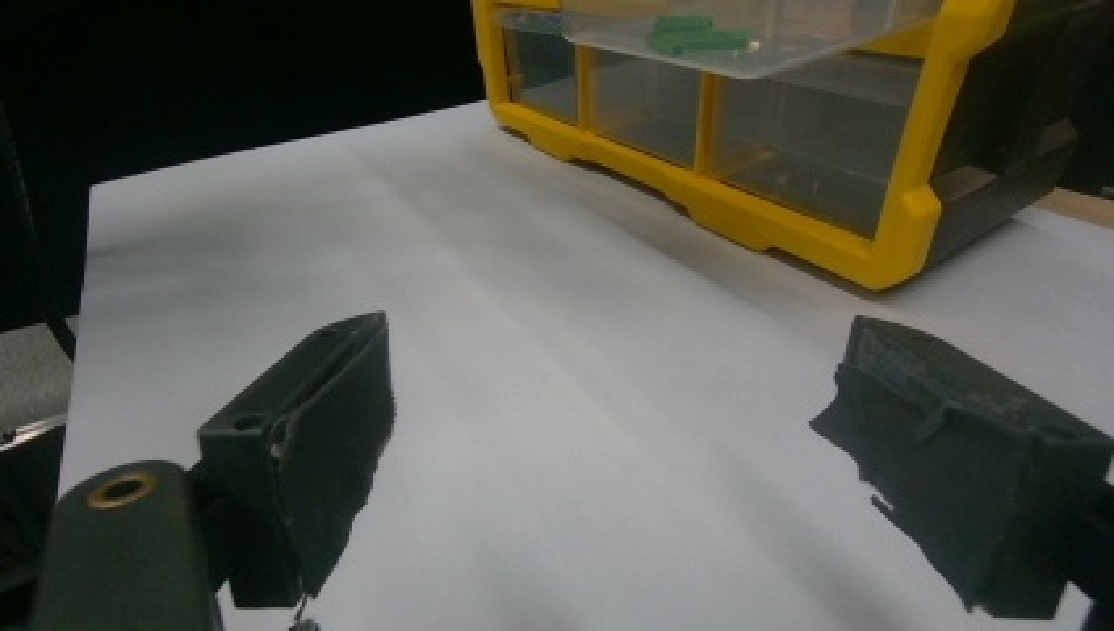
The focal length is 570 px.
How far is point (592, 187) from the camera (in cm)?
41.0
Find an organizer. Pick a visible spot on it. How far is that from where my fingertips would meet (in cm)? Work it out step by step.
Where the fingertips would meet: at (601, 347), depth ≈ 11.2 cm
Organizer: at (852, 159), depth ≈ 26.4 cm
Forward = object depth - fingertip depth = 26.4 - 11.2 = 15.2 cm
Right of the fingertips ≈ 12.9 cm
Down from the fingertips ≈ -7.9 cm
Distance = √(forward² + right² + down²) = √(15.2² + 12.9² + (-7.9)²) = 21.4 cm
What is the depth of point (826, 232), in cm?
28.2
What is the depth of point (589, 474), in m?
0.203
